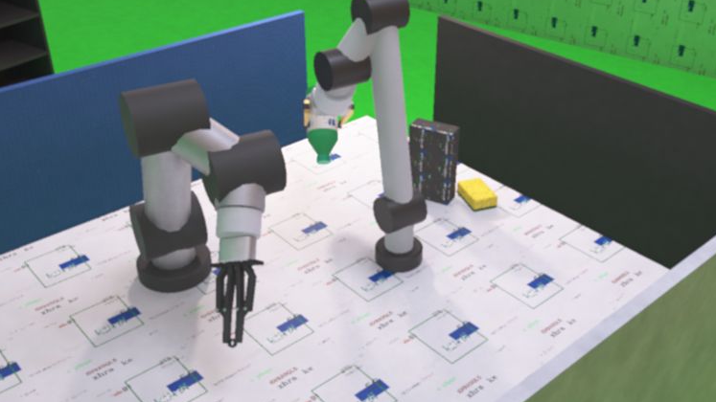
Q1. Tell which is farther away: point (55, 140) or point (379, 261).
A1. Point (55, 140).

Q2. Okay, point (124, 329) versus the sponge at pixel (476, 194): which one's closer to the camera?
A2. Point (124, 329).

Q3. Check whether the distance from the camera to the box at pixel (433, 159) is below 3.9 meters. Reply YES or NO.
A3. YES.

Q4. What's the 3D distance point (190, 219) to the box at pixel (433, 159) in meters?
A4. 0.53 meters.

Q5. How much distance separates the camera from point (190, 219) in meters?
A5. 1.41 meters.

